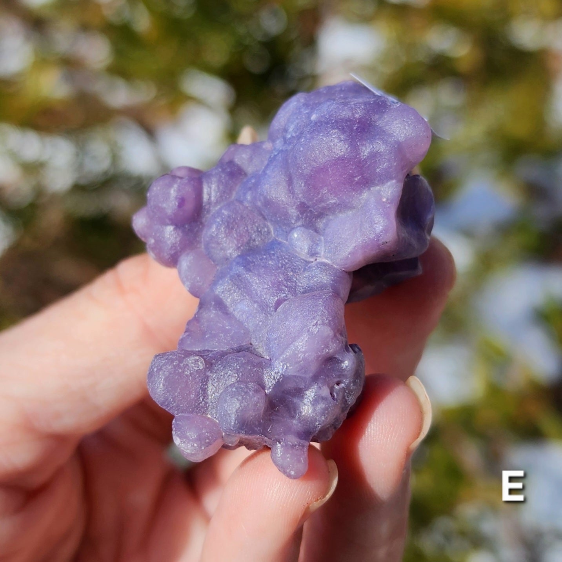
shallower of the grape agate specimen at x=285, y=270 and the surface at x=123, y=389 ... The grape agate specimen at x=285, y=270.
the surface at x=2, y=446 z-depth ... 15 cm.
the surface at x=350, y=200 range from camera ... 13 cm.
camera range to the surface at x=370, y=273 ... 14 cm.
